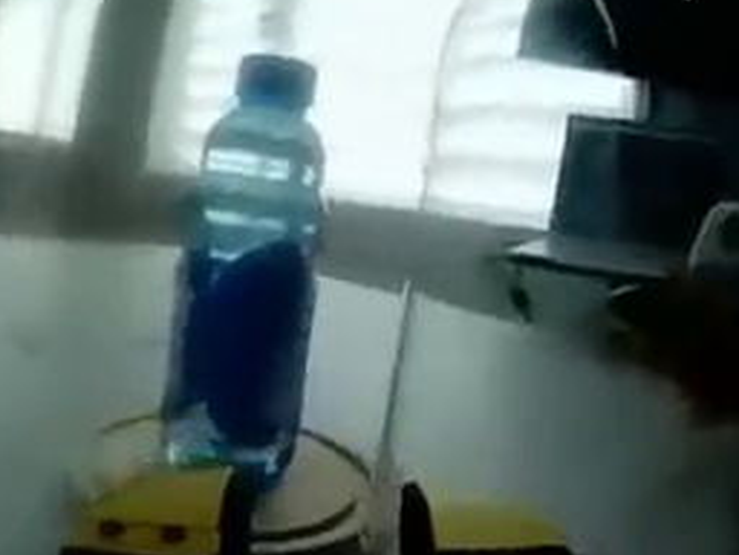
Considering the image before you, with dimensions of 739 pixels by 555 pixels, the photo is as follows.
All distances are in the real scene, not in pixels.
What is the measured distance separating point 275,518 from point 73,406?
0.219m

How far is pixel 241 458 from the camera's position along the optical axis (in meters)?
0.289

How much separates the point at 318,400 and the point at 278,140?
324 millimetres

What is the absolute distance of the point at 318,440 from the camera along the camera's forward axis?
38.1 centimetres

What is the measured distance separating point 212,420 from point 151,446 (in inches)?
2.45

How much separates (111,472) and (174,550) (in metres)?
0.213

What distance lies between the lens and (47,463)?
311mm

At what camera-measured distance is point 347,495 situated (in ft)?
1.033

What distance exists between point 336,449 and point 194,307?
5.62 inches

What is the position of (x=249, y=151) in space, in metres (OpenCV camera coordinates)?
(-0.053, -0.055, 0.262)

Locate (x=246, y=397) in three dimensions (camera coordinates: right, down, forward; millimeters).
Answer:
(-57, 57, 282)

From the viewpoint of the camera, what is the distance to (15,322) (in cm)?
57.1

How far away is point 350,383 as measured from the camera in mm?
605

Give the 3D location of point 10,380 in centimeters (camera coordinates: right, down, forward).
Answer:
(-27.9, 8.7, 41.6)

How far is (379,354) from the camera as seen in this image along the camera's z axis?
74.4cm

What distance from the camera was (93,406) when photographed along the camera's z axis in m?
0.416

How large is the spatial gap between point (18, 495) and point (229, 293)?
160mm

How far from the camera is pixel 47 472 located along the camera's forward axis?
300 millimetres
